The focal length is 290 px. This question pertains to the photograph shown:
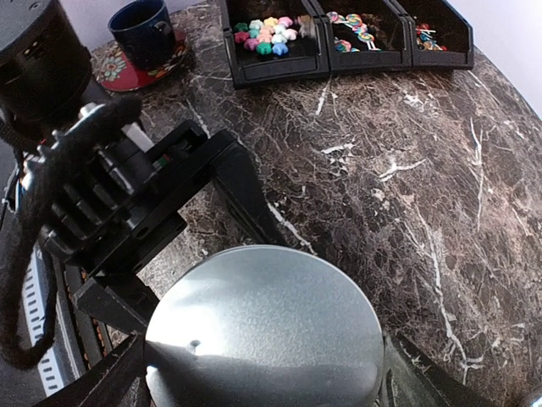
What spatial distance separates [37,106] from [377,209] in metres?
0.302

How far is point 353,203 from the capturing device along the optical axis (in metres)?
0.297

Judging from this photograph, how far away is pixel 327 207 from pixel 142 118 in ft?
0.883

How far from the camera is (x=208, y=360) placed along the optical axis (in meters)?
0.085

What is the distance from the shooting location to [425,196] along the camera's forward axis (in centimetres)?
29.3

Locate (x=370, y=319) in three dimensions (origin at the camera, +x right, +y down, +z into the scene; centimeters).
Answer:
(3.7, 3.9, 8.9)

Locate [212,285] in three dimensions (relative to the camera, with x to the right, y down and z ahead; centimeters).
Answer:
(-1.7, 2.7, 9.3)

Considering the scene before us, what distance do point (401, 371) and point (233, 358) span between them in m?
0.052

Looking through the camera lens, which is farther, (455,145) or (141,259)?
(455,145)

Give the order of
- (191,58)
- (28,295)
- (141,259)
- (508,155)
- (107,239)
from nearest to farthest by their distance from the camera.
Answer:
(107,239) < (141,259) < (28,295) < (508,155) < (191,58)

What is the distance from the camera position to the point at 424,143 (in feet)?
1.042

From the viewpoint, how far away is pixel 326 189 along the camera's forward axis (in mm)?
305

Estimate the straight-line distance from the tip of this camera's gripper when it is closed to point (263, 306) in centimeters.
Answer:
1.9

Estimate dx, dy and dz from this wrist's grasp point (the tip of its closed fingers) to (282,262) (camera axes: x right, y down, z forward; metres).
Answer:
(0.006, -0.032, 0.002)

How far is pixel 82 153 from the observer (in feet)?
0.174

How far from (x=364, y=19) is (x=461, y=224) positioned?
0.361 metres

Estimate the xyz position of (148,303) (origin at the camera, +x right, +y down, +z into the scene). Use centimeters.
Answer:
(-6.5, 5.7, 15.0)

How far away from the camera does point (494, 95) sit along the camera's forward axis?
343 millimetres

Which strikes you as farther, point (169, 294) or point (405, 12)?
point (405, 12)

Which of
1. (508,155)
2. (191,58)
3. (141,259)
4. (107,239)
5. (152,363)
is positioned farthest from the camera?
(191,58)

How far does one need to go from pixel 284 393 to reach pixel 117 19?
1.576ft

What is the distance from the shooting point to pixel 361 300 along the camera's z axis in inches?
3.59

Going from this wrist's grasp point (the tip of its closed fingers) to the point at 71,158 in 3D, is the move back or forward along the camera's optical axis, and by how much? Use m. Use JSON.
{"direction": "back", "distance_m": 0.042}

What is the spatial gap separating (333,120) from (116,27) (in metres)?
0.342

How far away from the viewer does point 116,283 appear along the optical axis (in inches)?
5.34

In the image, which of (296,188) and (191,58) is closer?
(296,188)

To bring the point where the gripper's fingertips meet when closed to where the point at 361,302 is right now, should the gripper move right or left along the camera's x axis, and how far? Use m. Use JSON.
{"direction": "right", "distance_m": 0.033}
